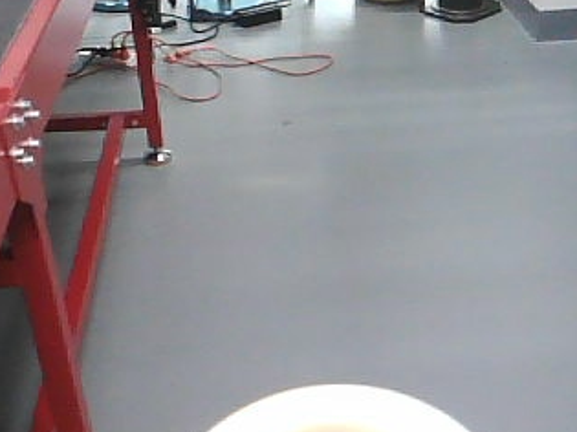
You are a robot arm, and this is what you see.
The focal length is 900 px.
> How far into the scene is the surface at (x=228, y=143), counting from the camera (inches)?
About 103.3 inches.
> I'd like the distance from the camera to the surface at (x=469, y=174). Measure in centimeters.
About 241.2 centimeters.
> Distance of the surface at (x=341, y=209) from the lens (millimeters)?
About 2273 millimeters.
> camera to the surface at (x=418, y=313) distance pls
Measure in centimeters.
About 189.5 centimeters.
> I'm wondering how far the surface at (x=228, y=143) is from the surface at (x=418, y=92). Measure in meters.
About 0.677 meters.
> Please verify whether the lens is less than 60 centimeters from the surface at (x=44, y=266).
Nope.
